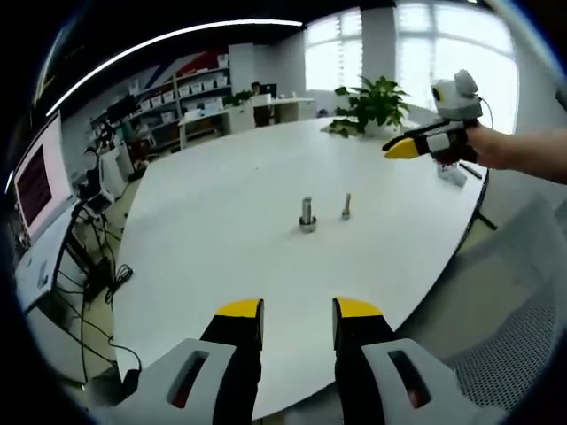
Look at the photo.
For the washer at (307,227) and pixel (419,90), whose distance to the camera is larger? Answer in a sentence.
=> As for the washer at (307,227) and pixel (419,90), the farther away is pixel (419,90).
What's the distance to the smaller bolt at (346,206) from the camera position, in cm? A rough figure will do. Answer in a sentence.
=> Along the camera's viewing axis, the smaller bolt at (346,206) is 38cm out.
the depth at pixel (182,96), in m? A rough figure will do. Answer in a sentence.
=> Pixel (182,96) lies at roughly 3.61m from the camera.
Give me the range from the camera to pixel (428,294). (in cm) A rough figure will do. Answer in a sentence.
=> The z-distance from the camera to pixel (428,294) is 25cm.
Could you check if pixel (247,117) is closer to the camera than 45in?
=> no
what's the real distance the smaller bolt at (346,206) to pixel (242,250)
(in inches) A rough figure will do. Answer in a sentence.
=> From the smaller bolt at (346,206) to pixel (242,250) it is 9in.
